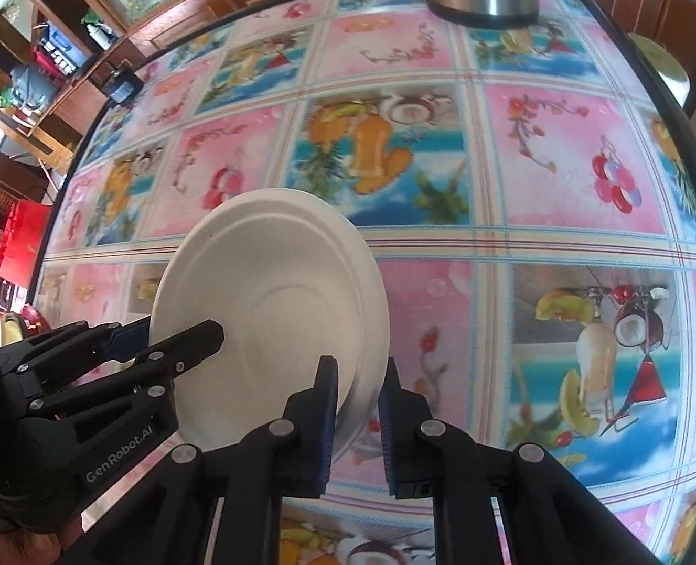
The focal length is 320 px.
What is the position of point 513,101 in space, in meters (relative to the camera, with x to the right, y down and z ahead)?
(0.120, -0.132, 0.186)

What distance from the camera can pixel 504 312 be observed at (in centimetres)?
15.2

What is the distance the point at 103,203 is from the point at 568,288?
444 mm

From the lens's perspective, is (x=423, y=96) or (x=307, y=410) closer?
(x=307, y=410)

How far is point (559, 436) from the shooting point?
0.125 m

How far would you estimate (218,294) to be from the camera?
0.544ft

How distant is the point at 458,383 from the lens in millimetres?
149

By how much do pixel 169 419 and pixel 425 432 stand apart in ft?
0.292

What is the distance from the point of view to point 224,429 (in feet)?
0.474

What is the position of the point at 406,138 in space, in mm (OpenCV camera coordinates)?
(39, -97, 199)

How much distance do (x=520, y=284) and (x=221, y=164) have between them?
0.236m

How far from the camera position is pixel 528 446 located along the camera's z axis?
67 mm

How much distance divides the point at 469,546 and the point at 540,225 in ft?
0.548

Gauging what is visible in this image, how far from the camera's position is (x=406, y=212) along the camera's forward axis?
18.3cm

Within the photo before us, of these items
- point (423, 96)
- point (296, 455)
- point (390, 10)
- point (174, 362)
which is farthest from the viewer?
point (390, 10)

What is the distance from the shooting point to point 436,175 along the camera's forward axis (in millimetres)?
185

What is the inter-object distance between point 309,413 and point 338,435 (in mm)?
23

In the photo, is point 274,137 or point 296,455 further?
point 274,137

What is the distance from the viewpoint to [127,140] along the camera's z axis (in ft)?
1.057

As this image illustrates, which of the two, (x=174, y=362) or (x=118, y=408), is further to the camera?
(x=174, y=362)

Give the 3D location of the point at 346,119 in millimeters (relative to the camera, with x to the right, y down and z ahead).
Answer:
(-1, -120, 217)

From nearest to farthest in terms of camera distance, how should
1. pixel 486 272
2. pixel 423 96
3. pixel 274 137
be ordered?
1. pixel 486 272
2. pixel 423 96
3. pixel 274 137

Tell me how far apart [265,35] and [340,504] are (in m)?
0.460
